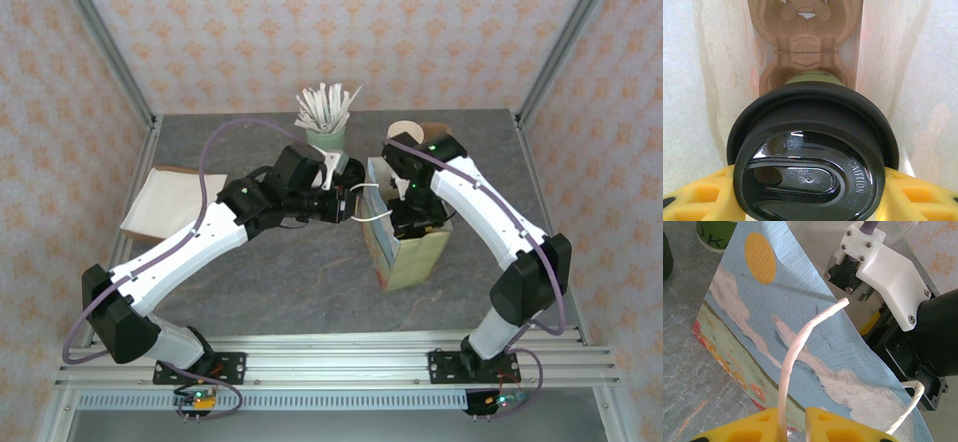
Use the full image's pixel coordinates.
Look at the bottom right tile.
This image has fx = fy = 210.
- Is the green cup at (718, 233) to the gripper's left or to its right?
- Left
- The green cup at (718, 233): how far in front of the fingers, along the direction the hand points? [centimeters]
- 29.1 centimeters
